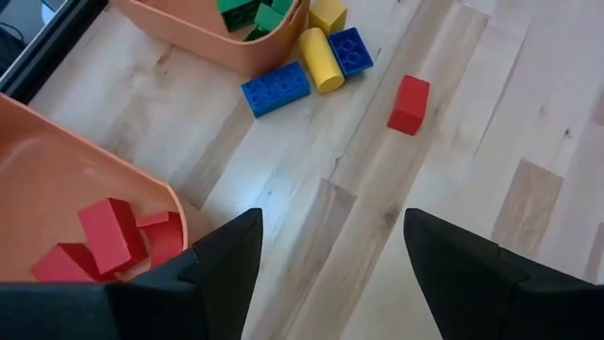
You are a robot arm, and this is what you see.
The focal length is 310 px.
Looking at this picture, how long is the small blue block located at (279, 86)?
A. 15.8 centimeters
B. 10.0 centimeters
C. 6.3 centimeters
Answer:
C.
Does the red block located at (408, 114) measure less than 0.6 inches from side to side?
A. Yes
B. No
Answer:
B.
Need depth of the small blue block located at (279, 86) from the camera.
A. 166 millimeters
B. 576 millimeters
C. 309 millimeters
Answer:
C.
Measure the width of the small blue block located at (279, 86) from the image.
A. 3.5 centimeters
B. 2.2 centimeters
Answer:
A.
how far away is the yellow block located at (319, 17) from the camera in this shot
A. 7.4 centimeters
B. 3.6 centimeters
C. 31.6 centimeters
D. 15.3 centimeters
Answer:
C.
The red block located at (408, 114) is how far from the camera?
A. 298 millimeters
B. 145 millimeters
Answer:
A.
